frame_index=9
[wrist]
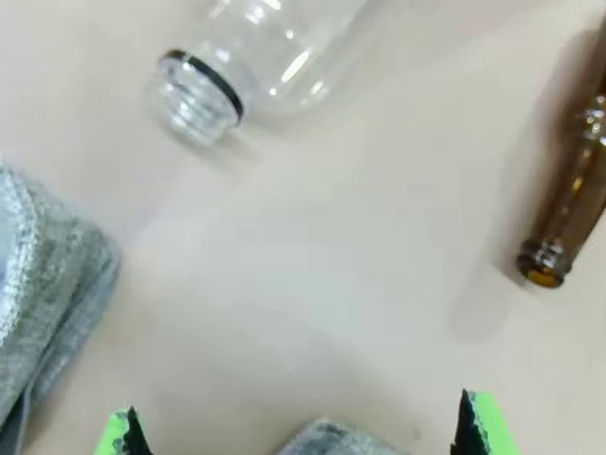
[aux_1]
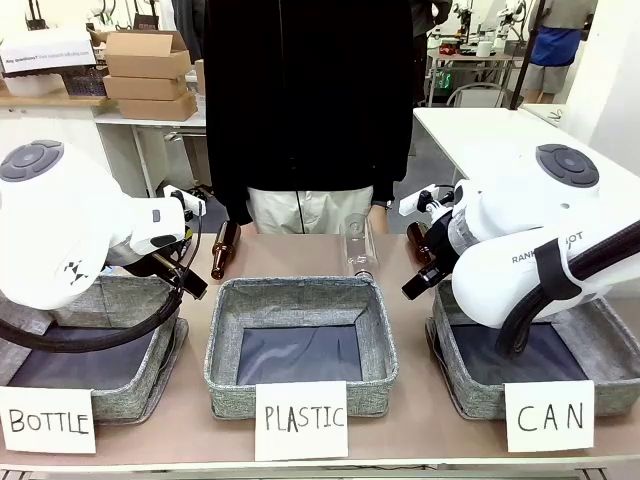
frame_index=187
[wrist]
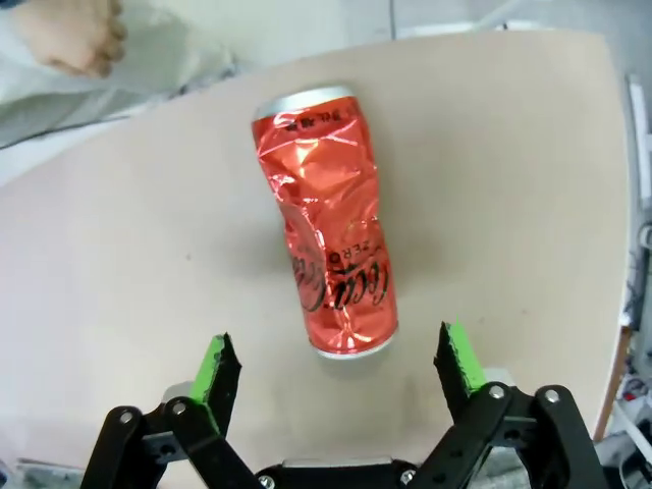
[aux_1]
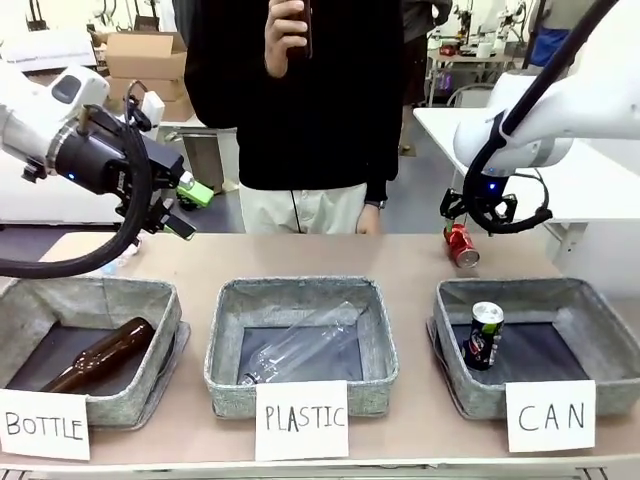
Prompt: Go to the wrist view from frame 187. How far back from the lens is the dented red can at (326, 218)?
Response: The z-distance from the camera to the dented red can at (326, 218) is 157 millimetres.

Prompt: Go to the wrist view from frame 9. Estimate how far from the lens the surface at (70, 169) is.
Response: Looking through the camera, the surface at (70, 169) is about 249 millimetres away.

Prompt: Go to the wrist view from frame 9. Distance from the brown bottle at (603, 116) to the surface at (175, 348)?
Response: The distance from the surface at (175, 348) to the brown bottle at (603, 116) is 235 millimetres.

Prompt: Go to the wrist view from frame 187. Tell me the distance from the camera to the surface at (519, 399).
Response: The camera is separated from the surface at (519, 399) by 97 millimetres.

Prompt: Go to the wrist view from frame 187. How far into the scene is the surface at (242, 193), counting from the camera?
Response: Looking through the camera, the surface at (242, 193) is about 206 millimetres away.

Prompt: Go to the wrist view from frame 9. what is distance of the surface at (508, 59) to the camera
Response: The camera's distance to the surface at (508, 59) comes out to 299 millimetres.

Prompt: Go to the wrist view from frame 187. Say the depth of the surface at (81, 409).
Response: By my estimate, the surface at (81, 409) is 273 millimetres from the camera.

